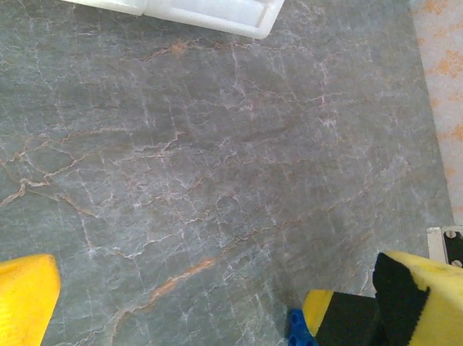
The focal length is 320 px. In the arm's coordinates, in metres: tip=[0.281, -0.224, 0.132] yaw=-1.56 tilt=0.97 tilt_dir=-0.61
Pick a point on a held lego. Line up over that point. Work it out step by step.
Held lego: pixel (299, 330)
Where the gripper would land: (81, 257)
Gap right in the picture ≈ 0.179 m
Gap up in the picture ≈ -0.063 m
Picture right, in the arm's axes = (cos(yaw), sin(yaw)) = (cos(-1.56), sin(-1.56)) = (0.011, -1.000)
Picture up, in the arm's axes = (-sin(yaw), cos(yaw)) = (1.000, 0.011)
Move = gap right * picture right + gap up * picture up = 0.179 * (0.011, -1.000) + (-0.063) * (1.000, 0.011) = (-0.061, -0.180) m
New position = tip + move = (0.281, -0.224) + (-0.061, -0.180) = (0.220, -0.404) m
Length of the move = sqrt((-0.061)^2 + (-0.180)^2) = 0.190 m
Lined up to begin with (within 0.02 m)? 0.190 >= 0.02, so no
